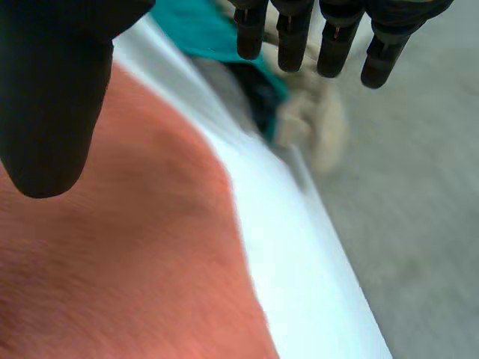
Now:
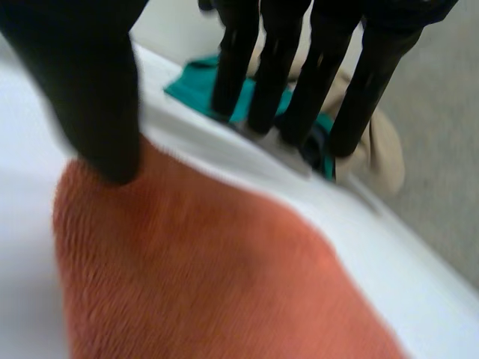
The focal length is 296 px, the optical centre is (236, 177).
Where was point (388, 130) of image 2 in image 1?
[335, 117]
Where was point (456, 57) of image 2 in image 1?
[423, 76]
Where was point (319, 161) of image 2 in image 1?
[265, 124]
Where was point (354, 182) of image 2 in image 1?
[296, 158]
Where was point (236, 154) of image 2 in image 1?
[183, 84]
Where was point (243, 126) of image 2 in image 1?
[203, 63]
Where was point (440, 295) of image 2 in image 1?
[320, 264]
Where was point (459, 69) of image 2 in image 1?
[421, 87]
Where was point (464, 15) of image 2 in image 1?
[445, 39]
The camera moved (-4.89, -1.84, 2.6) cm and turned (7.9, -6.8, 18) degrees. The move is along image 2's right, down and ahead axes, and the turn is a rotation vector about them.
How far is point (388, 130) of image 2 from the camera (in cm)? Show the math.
Match in image 1: (335, 117)
Lens distortion: small
With the camera's turn undone = (335, 117) rotated by (-7.9, 6.8, -18) degrees = (354, 123)
Parallax in x = 354 − 388 = -34 px
Pixels from centre = 354 − 236 = 118 px
Depth = (focal length × move right − pixels from centre × move ahead) ÷ parallax = (296 × (-4.89) − 118 × 2.6) ÷ (-34) = (-1447.44 − 306.8) ÷ (-34) = -1754.24 ÷ (-34) = 51.6 cm
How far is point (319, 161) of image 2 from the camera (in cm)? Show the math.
Match in image 1: (265, 124)
Lens distortion: small
With the camera's turn undone = (265, 124) rotated by (-7.9, 6.8, -18) degrees = (288, 152)
Parallax in x = 288 − 319 = -31 px
Pixels from centre = 288 − 236 = 52 px
Depth = (focal length × move right − pixels from centre × move ahead) ÷ parallax = (296 × (-4.89) − 52 × 2.6) ÷ (-31) = (-1447.44 − 135.2) ÷ (-31) = -1582.64 ÷ (-31) = 51.1 cm
